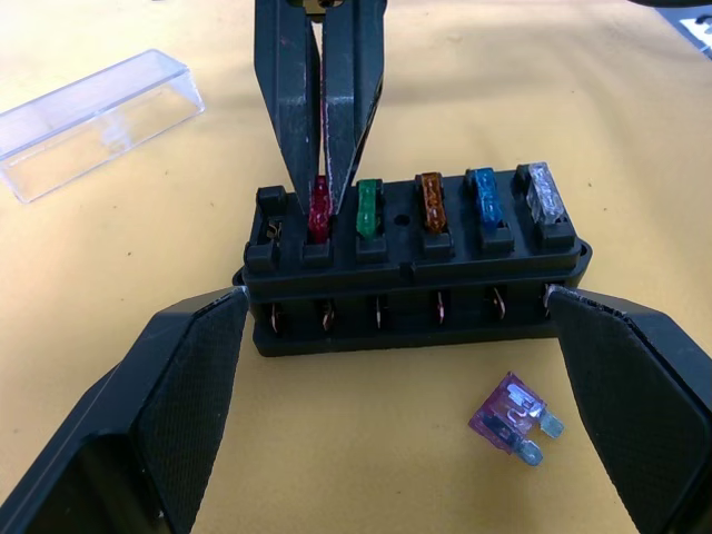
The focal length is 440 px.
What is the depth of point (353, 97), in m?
0.119
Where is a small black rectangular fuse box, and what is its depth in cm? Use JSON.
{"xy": [463, 278], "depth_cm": 11.9}
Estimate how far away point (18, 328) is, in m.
0.147
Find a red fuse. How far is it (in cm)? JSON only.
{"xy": [319, 210], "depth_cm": 12.4}
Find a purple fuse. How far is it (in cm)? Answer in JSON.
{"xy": [513, 408], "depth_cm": 11.4}
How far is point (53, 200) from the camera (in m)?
0.187
